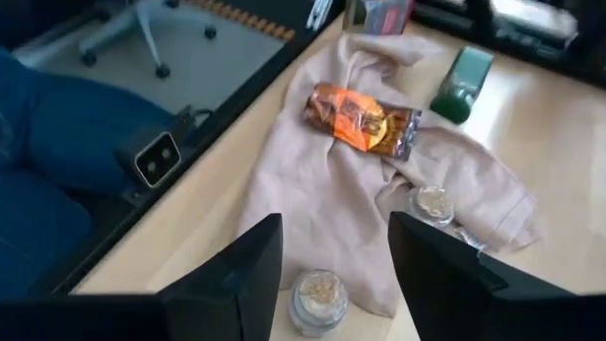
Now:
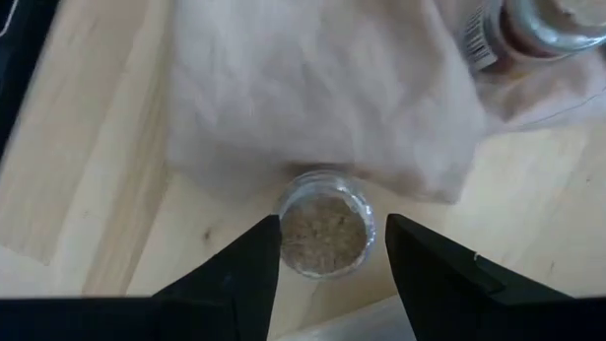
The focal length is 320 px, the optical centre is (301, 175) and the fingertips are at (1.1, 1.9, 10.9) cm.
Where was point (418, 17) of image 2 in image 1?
[367, 208]
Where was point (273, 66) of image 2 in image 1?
[295, 220]
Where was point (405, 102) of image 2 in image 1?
[361, 243]
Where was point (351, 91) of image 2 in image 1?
[334, 235]
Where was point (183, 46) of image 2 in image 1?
[252, 203]
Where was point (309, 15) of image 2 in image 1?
[314, 201]
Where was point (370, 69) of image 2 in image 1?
[344, 227]
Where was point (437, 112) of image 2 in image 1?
[377, 251]
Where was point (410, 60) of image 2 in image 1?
[363, 225]
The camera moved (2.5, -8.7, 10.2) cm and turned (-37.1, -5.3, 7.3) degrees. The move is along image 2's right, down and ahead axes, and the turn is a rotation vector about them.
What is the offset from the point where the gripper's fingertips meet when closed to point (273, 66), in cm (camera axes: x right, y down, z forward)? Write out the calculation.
Same point in image 1: (295, 220)
Lens distortion: small
Corrected for the turn = (295, 220) rotated by (37.1, 5.3, -7.3) degrees = (319, -4)
Parallax in y = -4 - 66 = -70 px
Pixels from centre = -4 - 175 = -179 px
Depth = (focal length * move down - pixels from centre * move ahead) / parallax = (320 * (-8.7) - (-179) * 10.2) / (-70) = (-2784 - (-1825.8)) / (-70) = -958.2 / (-70) = 13.7 cm
Right of the camera = (x - centre x) * depth / focal length = (273 - 301) * 13.7 / 320 = -1.2 cm
Down from the camera = (y - centre y) * depth / focal length = (66 - 175) * 13.7 / 320 = -4.7 cm
Offset = (right, down, depth) - fingertips = (-1.2, -4.7, 13.7) - (1.1, 1.9, 10.9) = (-2.3, -6.6, 2.8) cm
Between the fingers? no
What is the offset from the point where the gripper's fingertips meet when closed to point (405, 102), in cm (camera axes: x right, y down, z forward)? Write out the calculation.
Same point in image 1: (361, 243)
Lens distortion: small
Corrected for the turn = (361, 243) rotated by (37.1, 5.3, -7.3) degrees = (395, 13)
Parallax in y = 13 - 102 = -89 px
Pixels from centre = 13 - 175 = -162 px
Depth = (focal length * move down - pixels from centre * move ahead) / parallax = (320 * (-8.7) - (-162) * 10.2) / (-89) = (-2784 - (-1652.4)) / (-89) = -1131.6 / (-89) = 12.7 cm
Right of the camera = (x - centre x) * depth / focal length = (405 - 301) * 12.7 / 320 = 4.1 cm
Down from the camera = (y - centre y) * depth / focal length = (102 - 175) * 12.7 / 320 = -2.9 cm
Offset = (right, down, depth) - fingertips = (4.1, -2.9, 12.7) - (1.1, 1.9, 10.9) = (3.0, -4.8, 1.8) cm
Between the fingers? no
